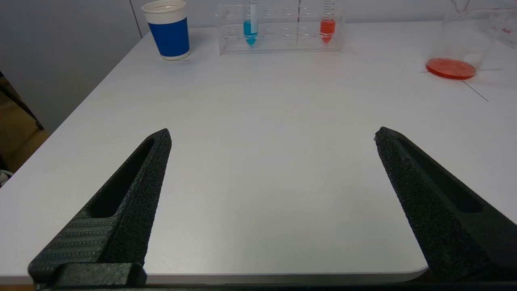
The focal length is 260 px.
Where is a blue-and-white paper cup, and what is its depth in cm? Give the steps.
Position in the image: (166, 16)
Opposite edges: (151, 31), (187, 28)
Apparent size = sqrt((187 - 151)^2 + (31 - 28)^2) = 36 px
Physical size ≈ 6.5 cm
Depth = focal length * physical size / apparent size = 260 * 6.5 / 36 = 46.9 cm
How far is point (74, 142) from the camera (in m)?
0.331
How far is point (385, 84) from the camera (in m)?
0.414
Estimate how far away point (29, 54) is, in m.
0.723
